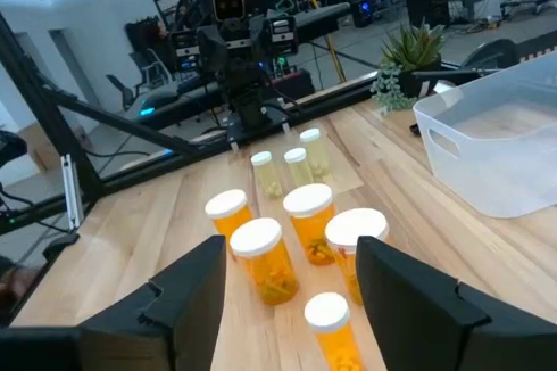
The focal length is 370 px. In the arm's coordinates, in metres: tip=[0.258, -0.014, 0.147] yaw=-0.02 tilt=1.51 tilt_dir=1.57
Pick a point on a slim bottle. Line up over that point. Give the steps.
Slim bottle: at (332, 332)
Spot straight below the gripper: below the picture
Offset right in the picture ≈ -0.005 m
Offset up in the picture ≈ 0.071 m
Picture right, in the arm's axes = (cos(yaw), sin(yaw)) = (cos(-0.02), sin(-0.02)) = (1.000, -0.020)
Picture up, in the arm's axes = (-sin(yaw), cos(yaw)) = (0.020, 1.000)
Move = offset right × picture right + offset up × picture up = -0.005 × (1.000, -0.020) + 0.071 × (0.020, 1.000) = (-0.004, 0.071) m
New position = tip + move = (0.258, -0.014) + (-0.004, 0.071) = (0.254, 0.057) m
Length of the move = √((-0.004)² + 0.071²) = 0.071 m
Lined up to begin with (within 0.02 m)? 0.071 ≥ 0.02, so no
